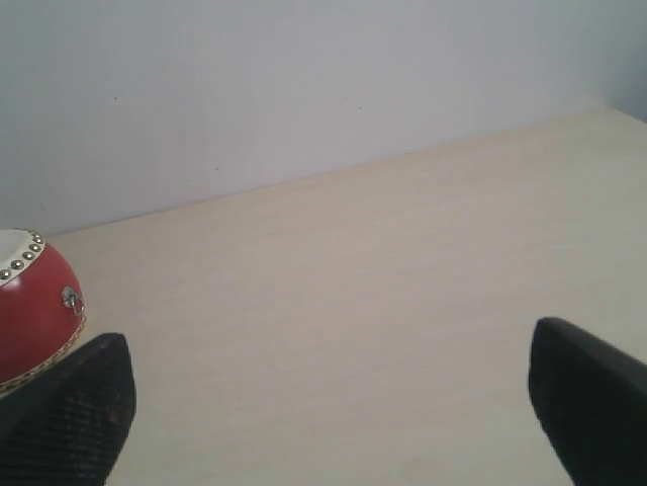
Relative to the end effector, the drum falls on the left.
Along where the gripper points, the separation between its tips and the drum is 28.9 cm.
